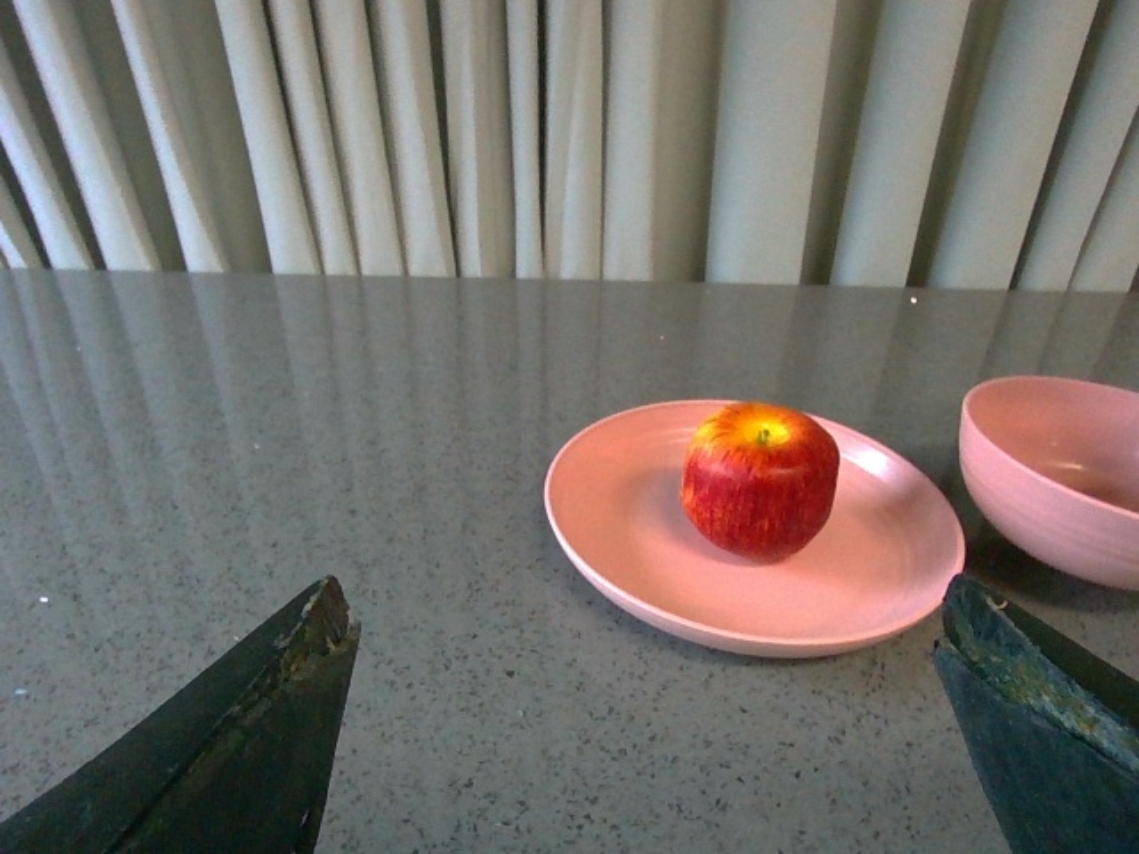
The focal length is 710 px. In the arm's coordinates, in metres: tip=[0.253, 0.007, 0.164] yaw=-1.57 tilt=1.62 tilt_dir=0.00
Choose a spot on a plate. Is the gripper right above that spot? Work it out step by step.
Plate: at (623, 552)
Where the gripper would land: below the image
Error right in the image ≈ 0.023 m
Error up in the image ≈ 0.196 m
Image right, in the arm's axes = (cos(yaw), sin(yaw)) = (cos(-1.57), sin(-1.57)) = (0.001, -1.000)
Image up, in the arm's axes = (-sin(yaw), cos(yaw)) = (1.000, 0.001)
Move = error right × image right + error up × image up = 0.023 × (0.001, -1.000) + 0.196 × (1.000, 0.001) = (0.196, -0.023) m
New position = tip + move = (0.253, 0.007) + (0.196, -0.023) = (0.449, -0.016) m
Distance to move = √(0.196² + (-0.023)²) = 0.197 m
Lined up (within 0.02 m)? 0.197 ≥ 0.02, so no
